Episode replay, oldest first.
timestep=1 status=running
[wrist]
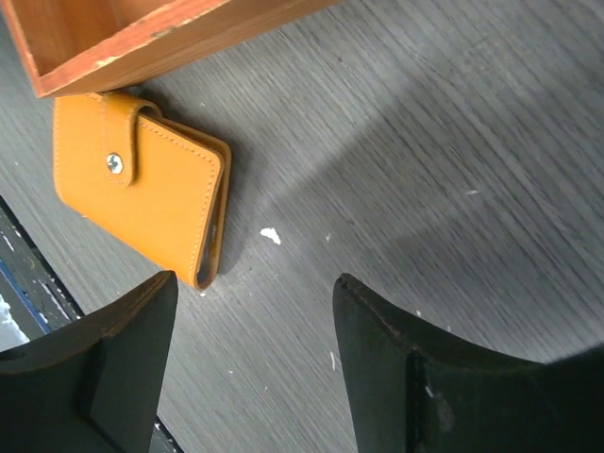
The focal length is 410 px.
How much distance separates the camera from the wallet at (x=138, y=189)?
Approximately 18.0 centimetres.

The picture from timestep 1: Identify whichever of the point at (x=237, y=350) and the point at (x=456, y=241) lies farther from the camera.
The point at (x=237, y=350).

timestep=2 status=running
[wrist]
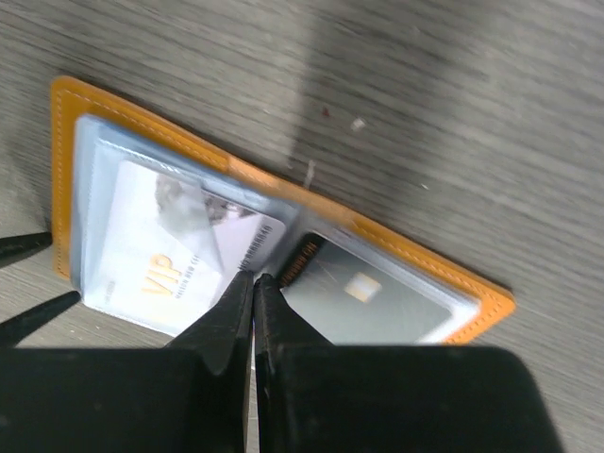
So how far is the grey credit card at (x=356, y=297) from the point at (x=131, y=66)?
Approximately 10.2 centimetres.

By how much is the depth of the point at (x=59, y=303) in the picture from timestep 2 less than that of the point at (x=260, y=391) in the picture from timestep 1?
6.7 centimetres.

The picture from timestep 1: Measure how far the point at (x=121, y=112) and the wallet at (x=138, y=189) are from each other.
Approximately 3.4 centimetres.

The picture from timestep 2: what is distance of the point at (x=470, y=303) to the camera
Approximately 13.8 centimetres.

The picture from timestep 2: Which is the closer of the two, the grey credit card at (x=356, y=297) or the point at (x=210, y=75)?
The point at (x=210, y=75).

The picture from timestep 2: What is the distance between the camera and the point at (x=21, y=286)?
Approximately 20.3 centimetres.

